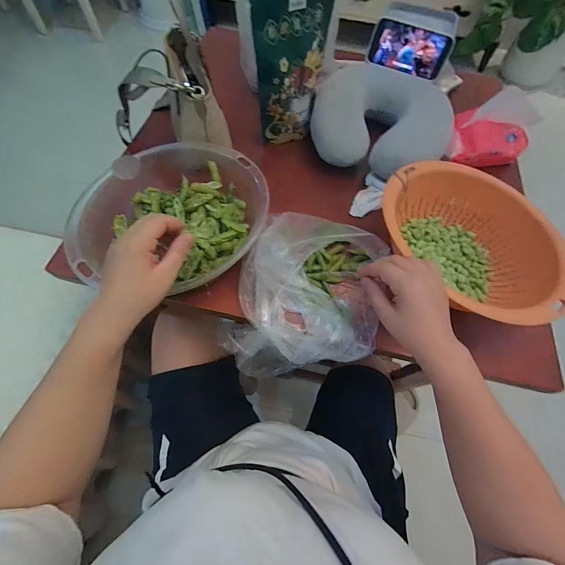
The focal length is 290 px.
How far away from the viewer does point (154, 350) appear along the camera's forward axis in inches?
21.43

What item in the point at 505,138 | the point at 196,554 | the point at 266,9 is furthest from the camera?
the point at 505,138

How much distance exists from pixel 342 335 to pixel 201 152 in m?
0.357

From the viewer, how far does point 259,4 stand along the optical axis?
40.1 cm

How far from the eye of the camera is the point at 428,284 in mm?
314

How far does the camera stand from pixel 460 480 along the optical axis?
305 mm

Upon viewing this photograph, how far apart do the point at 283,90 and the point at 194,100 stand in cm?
16.6

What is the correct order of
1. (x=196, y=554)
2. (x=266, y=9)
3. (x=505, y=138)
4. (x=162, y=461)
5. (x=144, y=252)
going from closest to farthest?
1. (x=196, y=554)
2. (x=144, y=252)
3. (x=266, y=9)
4. (x=162, y=461)
5. (x=505, y=138)

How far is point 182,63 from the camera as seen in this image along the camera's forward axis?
49.9 centimetres

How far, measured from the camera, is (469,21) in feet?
5.066

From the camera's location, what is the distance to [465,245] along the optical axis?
47.6 cm

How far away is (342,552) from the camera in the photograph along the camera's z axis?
0.210 m

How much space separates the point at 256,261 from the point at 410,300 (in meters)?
0.207

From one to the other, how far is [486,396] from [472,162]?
1.476ft

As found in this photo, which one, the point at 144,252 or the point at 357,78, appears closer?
the point at 144,252

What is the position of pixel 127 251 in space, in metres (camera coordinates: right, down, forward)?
(-0.154, -0.031, 0.290)

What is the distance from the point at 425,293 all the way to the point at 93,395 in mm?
356

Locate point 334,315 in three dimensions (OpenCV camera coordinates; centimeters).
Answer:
(7.4, 4.6, 41.3)

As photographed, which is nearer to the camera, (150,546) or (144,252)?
(150,546)

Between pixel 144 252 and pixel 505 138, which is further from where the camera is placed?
pixel 505 138

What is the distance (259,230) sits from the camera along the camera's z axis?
39.7 centimetres

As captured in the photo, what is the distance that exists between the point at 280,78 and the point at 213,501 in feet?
1.884

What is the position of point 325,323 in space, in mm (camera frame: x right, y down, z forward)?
(61, 58, 410)
